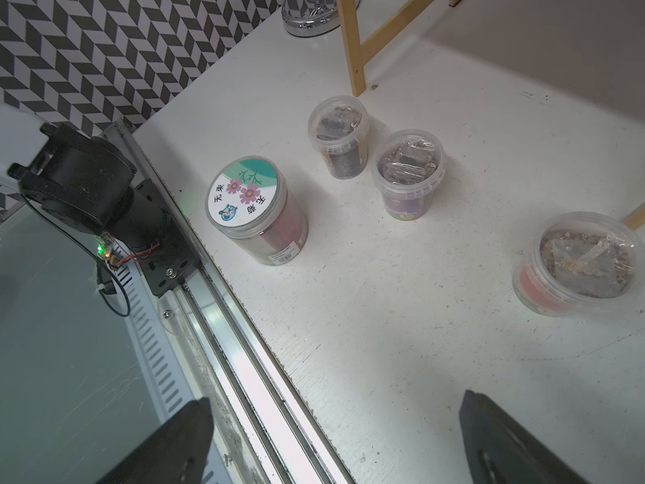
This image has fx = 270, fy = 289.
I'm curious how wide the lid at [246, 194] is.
Probably around 7.7 cm.
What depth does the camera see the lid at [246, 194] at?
About 25.3 cm from the camera.
